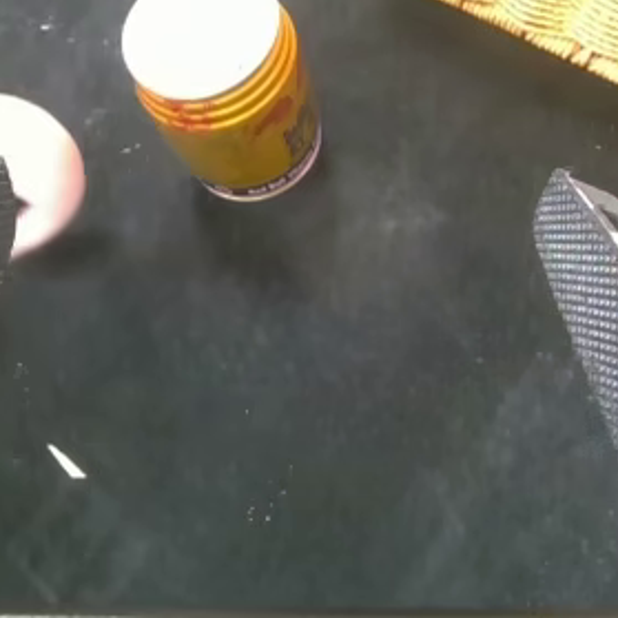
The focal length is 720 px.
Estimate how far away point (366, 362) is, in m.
0.294
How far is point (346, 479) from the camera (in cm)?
28.1
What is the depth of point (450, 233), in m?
0.302
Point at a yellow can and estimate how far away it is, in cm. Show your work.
Pixel: (209, 29)
Endpoints: (147, 109), (298, 55)
Apparent size = √((298 − 147)² + (109 − 55)²) = 160 px
True size ≈ 5.9 cm
Depth = focal length × true size / apparent size = 720 × 5.9 / 160 = 26.6 cm
